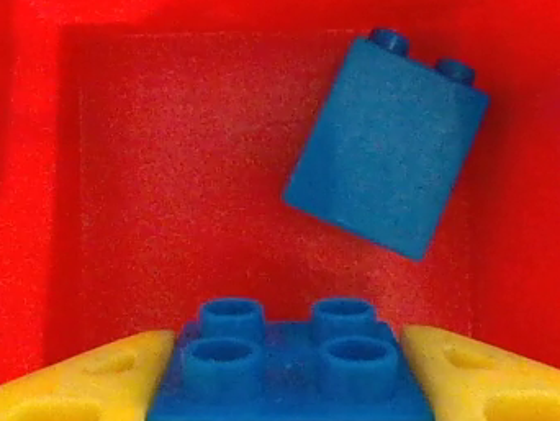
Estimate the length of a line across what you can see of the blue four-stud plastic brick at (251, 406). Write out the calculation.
True span ≈ 3.0 cm
Opposite edges: (151, 406), (429, 406)
Span in the image = 429 − 151 = 278 px
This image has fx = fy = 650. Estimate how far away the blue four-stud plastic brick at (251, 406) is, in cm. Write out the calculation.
Distance from the camera = focal length × true span / span in the image = 650 × 3.0 / 278 = 7.0 cm
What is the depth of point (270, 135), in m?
0.164
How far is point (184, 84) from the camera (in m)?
0.164
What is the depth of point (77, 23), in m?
0.148
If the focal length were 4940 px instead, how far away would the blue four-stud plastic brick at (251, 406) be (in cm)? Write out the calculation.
Distance from the camera = focal length × true span / span in the image = 4940 × 3.0 / 278 = 53.3 cm
